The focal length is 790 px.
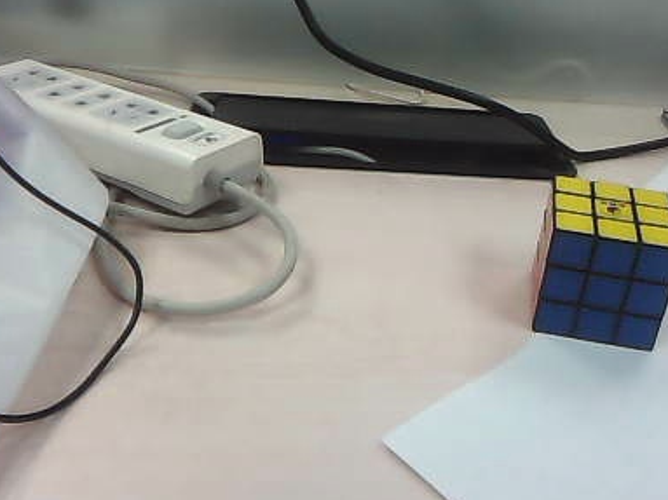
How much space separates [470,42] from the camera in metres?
0.617

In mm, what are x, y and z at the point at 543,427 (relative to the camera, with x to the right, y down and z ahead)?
(85, 72, 319)

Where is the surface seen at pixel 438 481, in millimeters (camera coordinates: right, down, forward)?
(39, 86, 293)

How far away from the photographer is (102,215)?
1.201ft

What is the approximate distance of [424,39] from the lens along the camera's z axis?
2.020 feet

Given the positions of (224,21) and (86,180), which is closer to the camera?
(86,180)

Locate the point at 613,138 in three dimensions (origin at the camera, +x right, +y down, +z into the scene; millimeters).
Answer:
(209, -84, 580)

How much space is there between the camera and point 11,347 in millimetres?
303

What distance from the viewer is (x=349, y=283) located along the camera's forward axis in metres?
0.398

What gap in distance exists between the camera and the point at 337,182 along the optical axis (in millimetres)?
491

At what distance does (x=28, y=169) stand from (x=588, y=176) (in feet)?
1.141

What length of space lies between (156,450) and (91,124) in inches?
8.35

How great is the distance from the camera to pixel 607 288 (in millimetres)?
353

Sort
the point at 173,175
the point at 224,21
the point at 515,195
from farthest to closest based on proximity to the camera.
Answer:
the point at 224,21 → the point at 515,195 → the point at 173,175

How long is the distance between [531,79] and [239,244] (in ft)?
1.076

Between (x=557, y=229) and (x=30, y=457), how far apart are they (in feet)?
0.751

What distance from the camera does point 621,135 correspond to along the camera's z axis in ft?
1.928

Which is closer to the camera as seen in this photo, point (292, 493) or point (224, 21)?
point (292, 493)

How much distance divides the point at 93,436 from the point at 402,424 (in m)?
0.117

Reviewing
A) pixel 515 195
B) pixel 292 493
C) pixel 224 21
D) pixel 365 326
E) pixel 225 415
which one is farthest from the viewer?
pixel 224 21

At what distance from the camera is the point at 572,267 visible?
35.1 cm

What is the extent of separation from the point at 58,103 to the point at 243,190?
13.1 centimetres

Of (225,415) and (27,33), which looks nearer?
(225,415)
